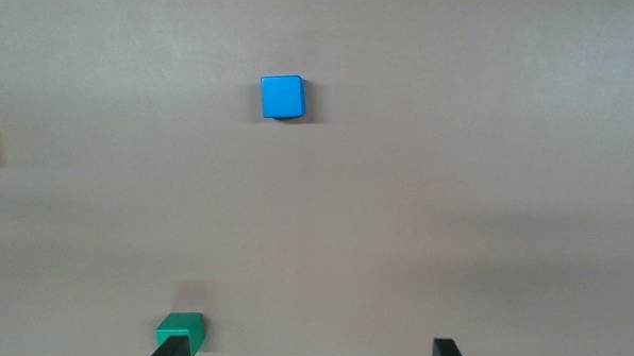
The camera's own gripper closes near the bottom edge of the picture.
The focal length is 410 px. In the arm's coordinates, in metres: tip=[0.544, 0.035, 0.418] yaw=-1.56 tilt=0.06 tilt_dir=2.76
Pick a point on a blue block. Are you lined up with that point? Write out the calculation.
Blue block: pixel (282, 90)
Where the gripper would land: (339, 189)
Error right in the image: about -0.068 m
Error up in the image: about 0.132 m
Image right, in the arm's axes = (cos(yaw), sin(yaw)) = (cos(-1.56), sin(-1.56)) = (0.011, -1.000)
Image up, in the arm's axes = (-sin(yaw), cos(yaw)) = (1.000, 0.011)
Move = error right * image right + error up * image up = -0.068 * (0.011, -1.000) + 0.132 * (1.000, 0.011) = (0.131, 0.069) m
Target = tip + move = (0.544, 0.035) + (0.131, 0.069) = (0.675, 0.104) m
Distance to move = sqrt(0.131^2 + 0.069^2) = 0.148 m
Lined up (within 0.02 m)? 0.148 >= 0.02, so no
